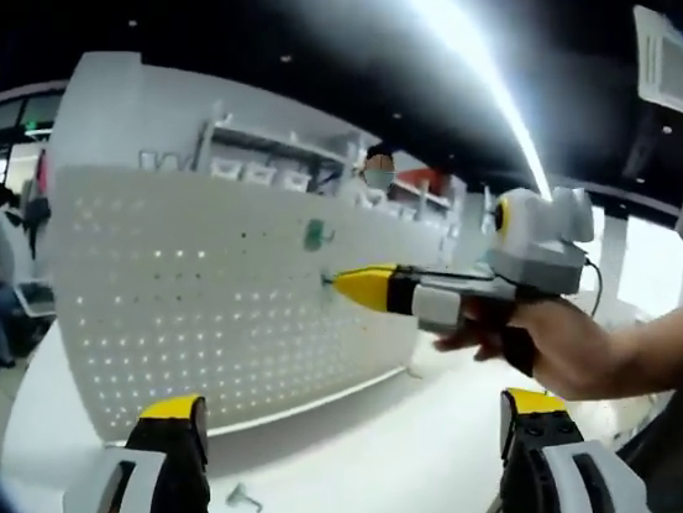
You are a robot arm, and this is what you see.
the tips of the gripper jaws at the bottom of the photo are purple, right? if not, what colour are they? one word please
yellow
Okay, how far behind the upright white perforated mounting plate seen at [199, 305] does the spot at [495, 92] sit?
158.4 centimetres
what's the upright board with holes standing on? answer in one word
table
does the camera sit more than 20 centimetres from the white table seen at [360, 466]
Yep
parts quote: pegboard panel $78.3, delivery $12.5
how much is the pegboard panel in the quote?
the pegboard panel is $78.3.
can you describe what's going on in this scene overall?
someone's hand is holding a gripper-like device up to a white board full of holes, which stands on a white surface. two more gripper jaws show at the bottom of the view. behind the board there are shelves, a person, and a dark ceiling with a bright strip light.
I want to know how far the green hook seen at [315, 234] is from the camera.
37.0 centimetres
